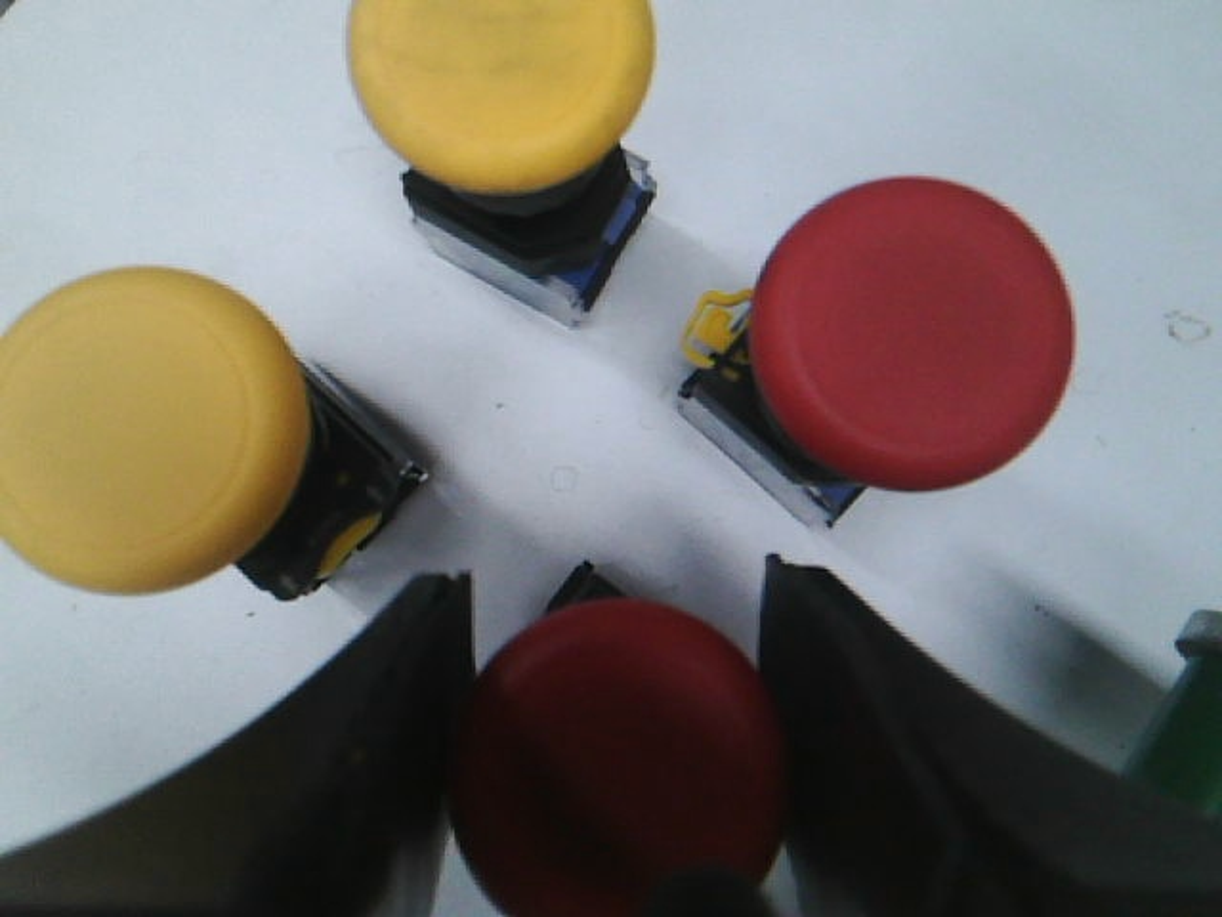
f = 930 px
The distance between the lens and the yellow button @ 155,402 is 108mm.
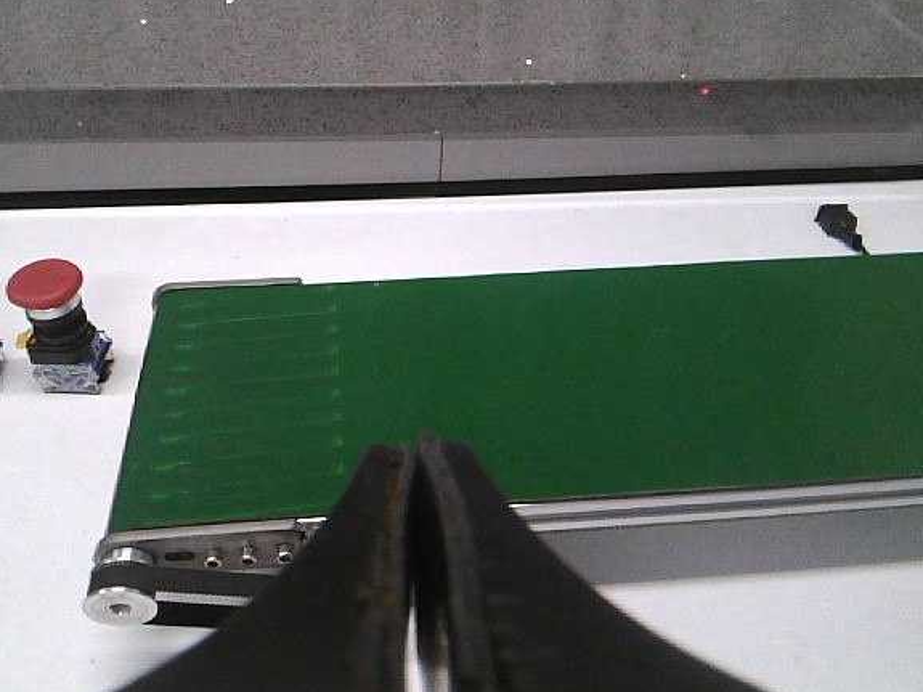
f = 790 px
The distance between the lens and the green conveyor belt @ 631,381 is 382mm.
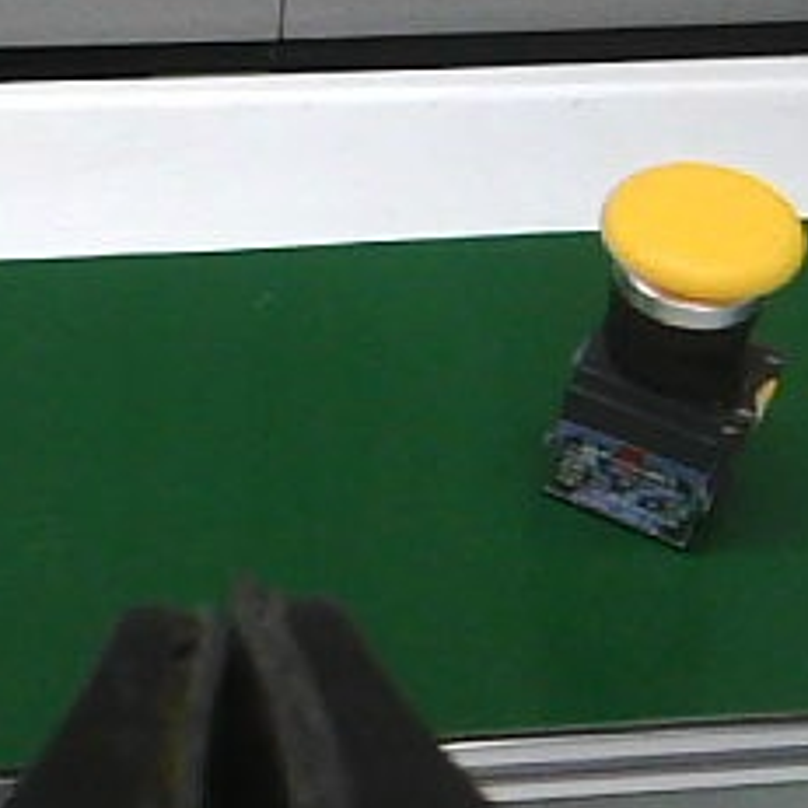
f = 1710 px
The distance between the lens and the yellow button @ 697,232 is 327mm.
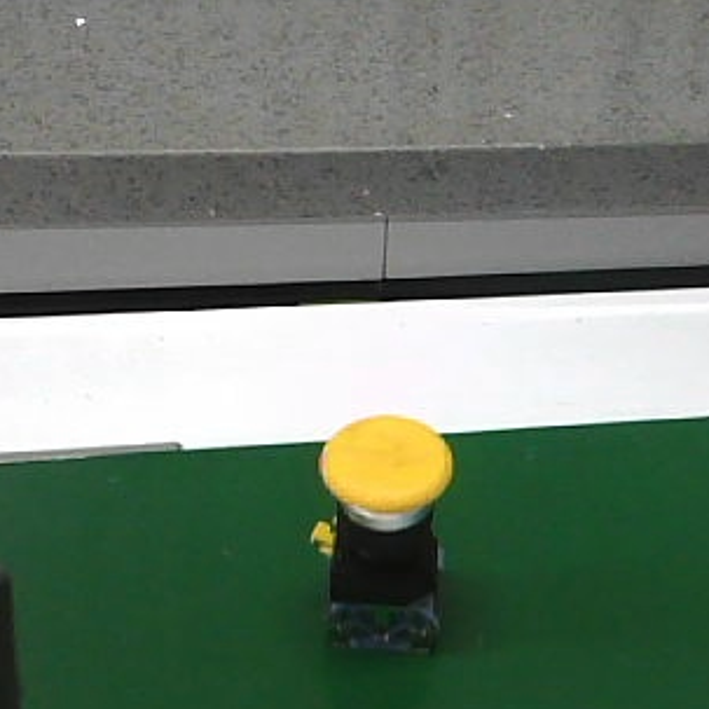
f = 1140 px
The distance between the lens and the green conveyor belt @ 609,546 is 404mm.
